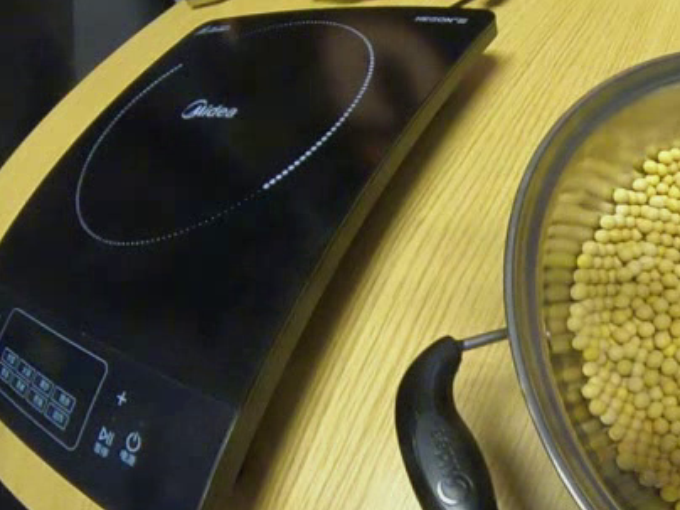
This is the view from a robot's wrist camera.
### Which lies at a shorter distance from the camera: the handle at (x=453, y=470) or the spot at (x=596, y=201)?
handle at (x=453, y=470)

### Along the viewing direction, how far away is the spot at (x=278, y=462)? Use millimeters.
226

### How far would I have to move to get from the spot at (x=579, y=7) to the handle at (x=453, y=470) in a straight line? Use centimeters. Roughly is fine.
41

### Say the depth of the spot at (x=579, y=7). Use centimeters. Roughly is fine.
37

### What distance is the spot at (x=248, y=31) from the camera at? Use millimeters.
367

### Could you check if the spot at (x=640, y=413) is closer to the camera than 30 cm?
yes

